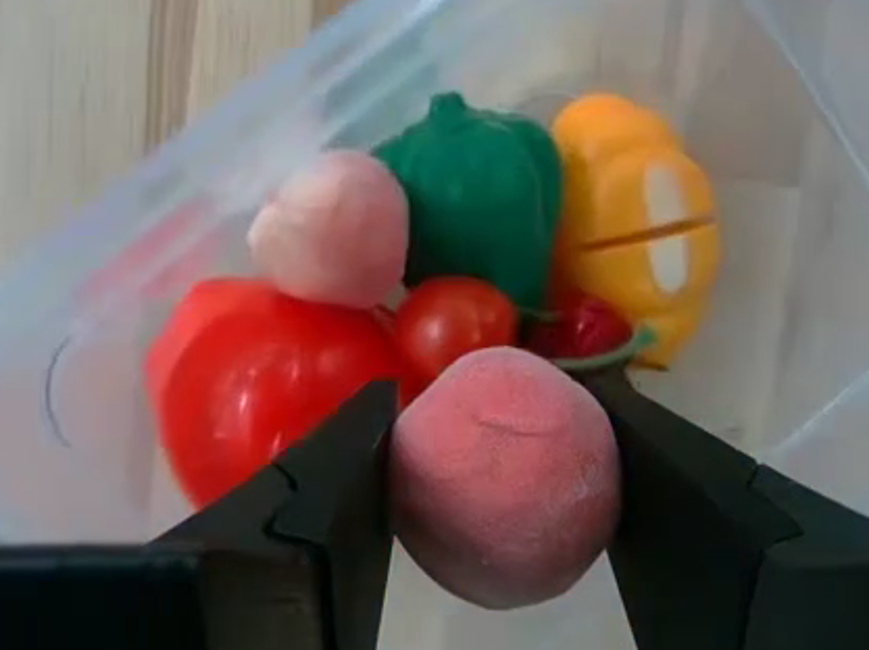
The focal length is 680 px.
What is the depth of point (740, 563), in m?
0.061
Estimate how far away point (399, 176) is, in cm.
14.5
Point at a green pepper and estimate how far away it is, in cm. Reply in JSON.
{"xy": [472, 161], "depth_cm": 14.5}
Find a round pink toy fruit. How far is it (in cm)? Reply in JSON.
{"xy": [505, 453], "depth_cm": 8.1}
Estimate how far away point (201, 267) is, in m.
0.179
